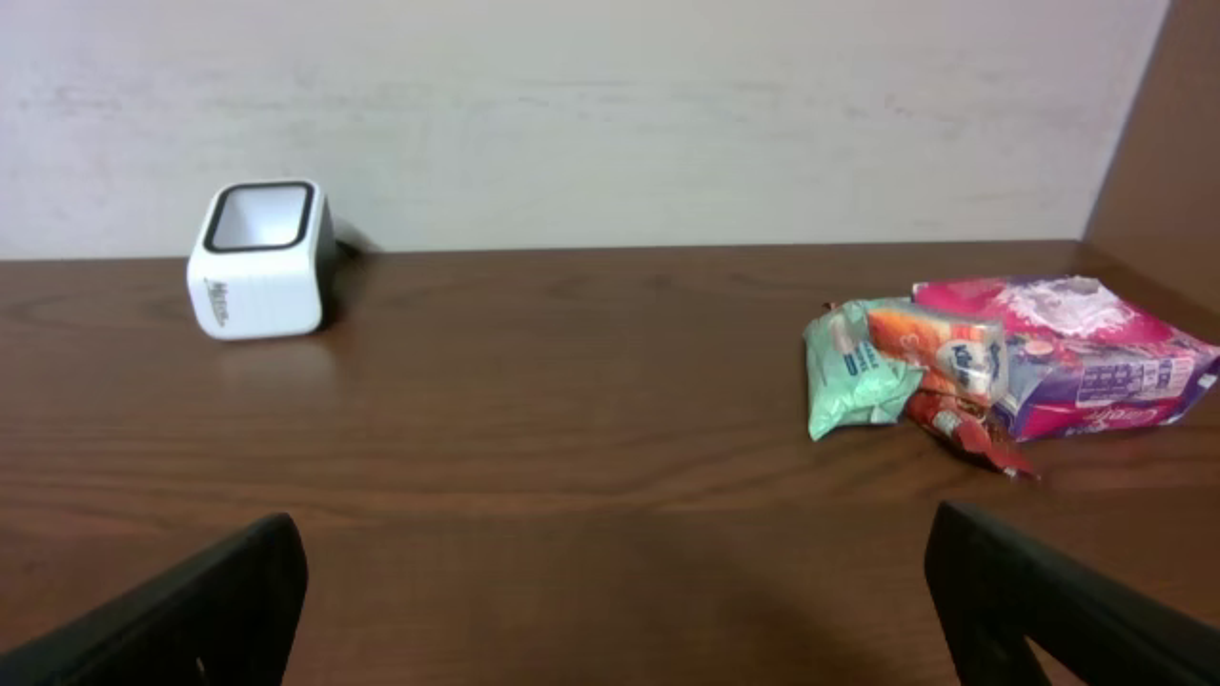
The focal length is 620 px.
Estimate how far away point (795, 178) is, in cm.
59.3
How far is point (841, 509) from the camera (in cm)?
32.6
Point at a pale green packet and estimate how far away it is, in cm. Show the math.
Pixel: (862, 382)
Opposite edges: (808, 371), (915, 367)
Span in pixels = sqrt((915 - 808)^2 + (371 - 367)^2) = 107 px
True span: about 6.3 cm
Depth = focal length * true span / span in pixels = 620 * 6.3 / 107 = 36.5 cm
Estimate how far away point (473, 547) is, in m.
0.303
